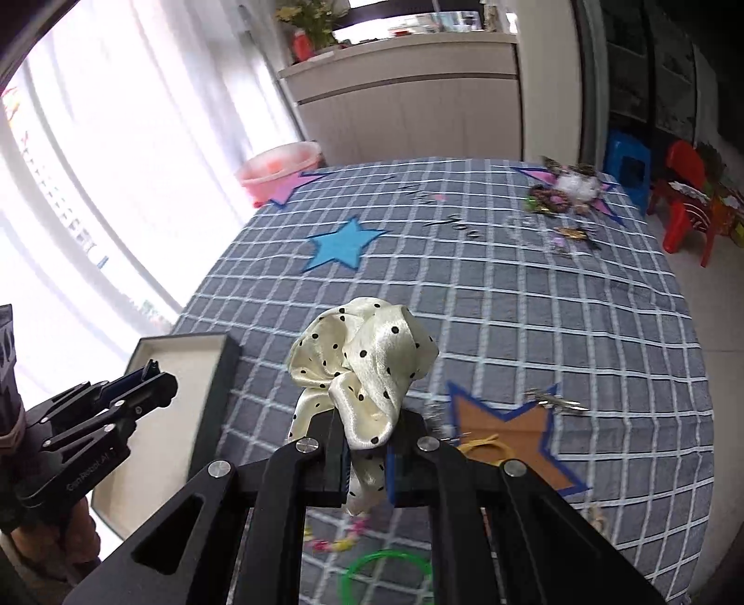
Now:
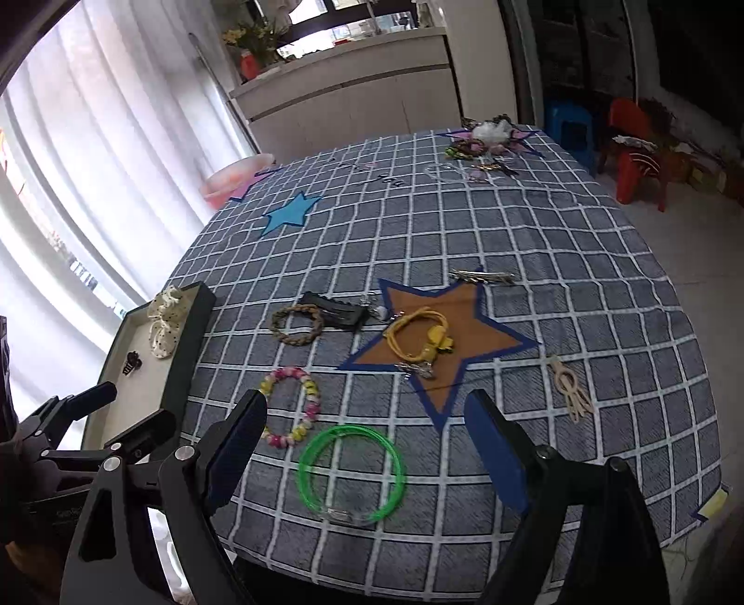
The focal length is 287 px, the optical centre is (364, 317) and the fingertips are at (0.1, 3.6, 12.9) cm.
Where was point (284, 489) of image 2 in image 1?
[324, 586]
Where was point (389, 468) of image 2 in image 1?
[426, 585]
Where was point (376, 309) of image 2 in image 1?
[443, 426]
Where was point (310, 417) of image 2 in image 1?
[357, 531]
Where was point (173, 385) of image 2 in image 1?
[200, 453]
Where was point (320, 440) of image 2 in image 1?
[364, 558]
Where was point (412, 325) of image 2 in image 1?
[476, 452]
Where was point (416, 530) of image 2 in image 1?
out of view
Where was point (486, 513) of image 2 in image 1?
out of view
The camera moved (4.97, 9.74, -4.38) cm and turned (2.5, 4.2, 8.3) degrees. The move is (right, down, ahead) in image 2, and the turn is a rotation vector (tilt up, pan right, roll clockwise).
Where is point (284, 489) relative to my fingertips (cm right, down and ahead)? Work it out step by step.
Match in image 1: (324, 586)
Lens distortion: too large to triangulate
Estimated depth ~ 18.7 cm
Right of the camera ~ -6.2 cm
Down from the camera ~ 13.3 cm
From the fingertips = (right, down, depth) - fingertips = (-6.2, 13.3, 18.7) - (0.1, 3.6, 12.9) = (-6.3, 9.7, 5.8) cm
Between the fingers? no
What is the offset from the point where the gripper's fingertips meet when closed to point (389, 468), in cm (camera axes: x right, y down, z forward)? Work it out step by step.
Match in image 1: (426, 585)
Lens distortion: too large to triangulate
Estimated depth ~ 18.0 cm
Right of the camera ~ 1.8 cm
Down from the camera ~ 10.6 cm
From the fingertips = (right, down, depth) - fingertips = (1.8, 10.6, 18.0) - (0.1, 3.6, 12.9) = (1.7, 7.0, 5.1) cm
Between the fingers? no
